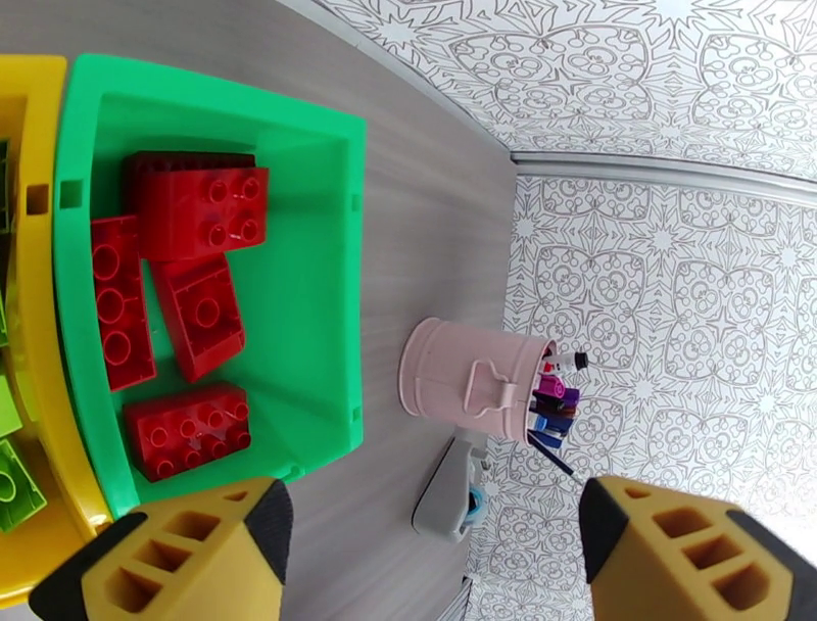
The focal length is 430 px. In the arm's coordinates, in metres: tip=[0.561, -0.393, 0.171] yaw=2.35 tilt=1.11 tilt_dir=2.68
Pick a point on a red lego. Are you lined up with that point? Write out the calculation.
Red lego: pixel (177, 432)
Spot straight below the gripper: (137, 381)
Offset right in the image ≈ 0.006 m
Offset up in the image ≈ -0.020 m
Image right, in the arm's axes = (cos(yaw), sin(yaw)) = (cos(2.35), sin(2.35)) = (-0.703, 0.711)
Image up, in the arm's axes = (-sin(yaw), cos(yaw)) = (-0.711, -0.703)
Move = offset right × image right + offset up × image up = 0.006 × (-0.703, 0.711) + (-0.020) × (-0.711, -0.703) = (0.010, 0.018) m
New position = tip + move = (0.561, -0.393) + (0.010, 0.018) = (0.571, -0.375) m
Length of the move = √(0.010² + 0.018²) = 0.021 m
Lined up (within 0.02 m)? 0.021 ≥ 0.02, so no
